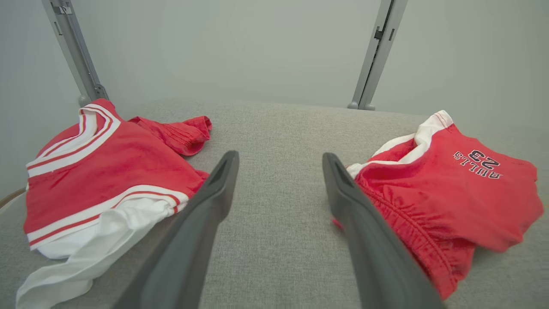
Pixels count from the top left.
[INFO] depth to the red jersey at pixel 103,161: 8.7 inches.
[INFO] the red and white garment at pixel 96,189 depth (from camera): 8.0 inches.
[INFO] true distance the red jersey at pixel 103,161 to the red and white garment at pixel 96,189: 1.3 inches.
